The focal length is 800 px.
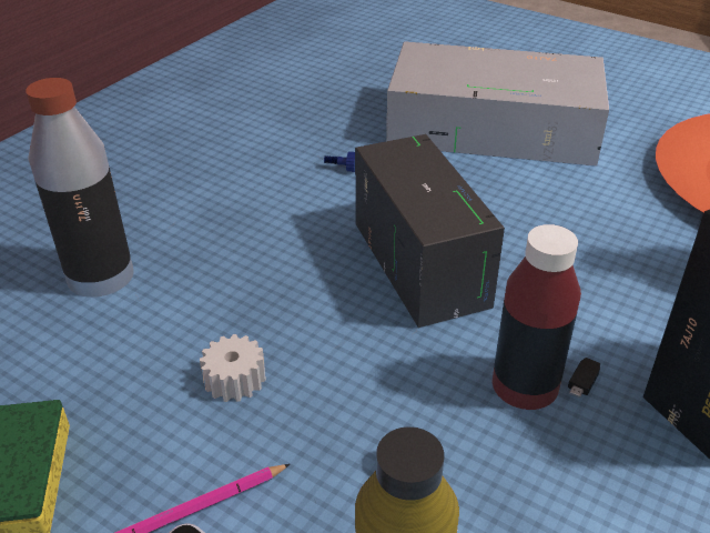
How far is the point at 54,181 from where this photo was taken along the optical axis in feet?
1.869

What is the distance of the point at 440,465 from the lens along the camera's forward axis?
34.7 centimetres

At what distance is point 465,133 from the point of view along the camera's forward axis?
78.6cm

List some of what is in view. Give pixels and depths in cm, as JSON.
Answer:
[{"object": "gear", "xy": [233, 368], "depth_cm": 54.8}, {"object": "bottle", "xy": [77, 192], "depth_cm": 57.8}]

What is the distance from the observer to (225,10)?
103.4 cm

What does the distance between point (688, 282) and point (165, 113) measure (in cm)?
58.6

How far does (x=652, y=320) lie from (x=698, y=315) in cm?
13.4

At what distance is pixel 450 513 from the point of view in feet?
1.205

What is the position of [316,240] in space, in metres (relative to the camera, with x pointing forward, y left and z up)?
(0.693, 0.033, 0.022)

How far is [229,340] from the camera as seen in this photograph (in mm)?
569

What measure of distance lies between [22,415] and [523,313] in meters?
0.321

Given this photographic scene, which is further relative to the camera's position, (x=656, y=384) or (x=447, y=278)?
(x=447, y=278)

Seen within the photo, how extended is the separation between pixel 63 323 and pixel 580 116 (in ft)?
1.613

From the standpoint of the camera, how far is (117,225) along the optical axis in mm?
619

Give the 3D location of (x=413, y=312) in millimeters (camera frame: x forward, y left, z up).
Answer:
(611, -45, -35)

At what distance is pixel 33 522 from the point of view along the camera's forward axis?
0.463 metres
